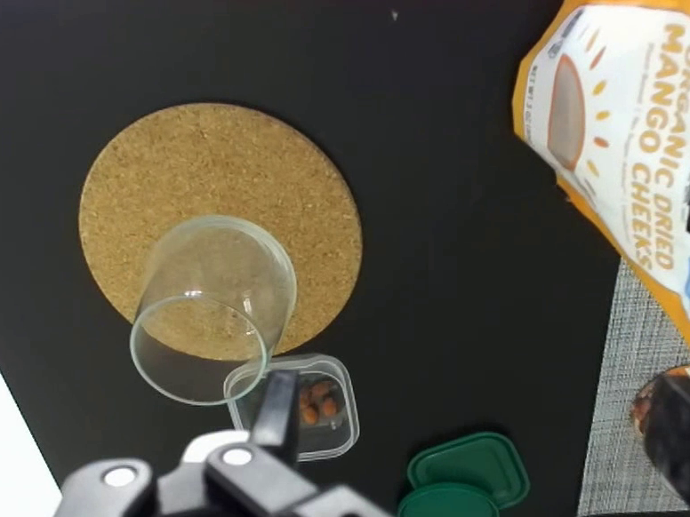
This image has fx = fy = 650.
**Question:** Considering the gripper fingers open to 20 cm, is the cup too wide to fit between them?
**Answer:** no

**Question:** Which way, right or left, should the cup be shifted to be centred horizontally in the image?
**Answer:** right

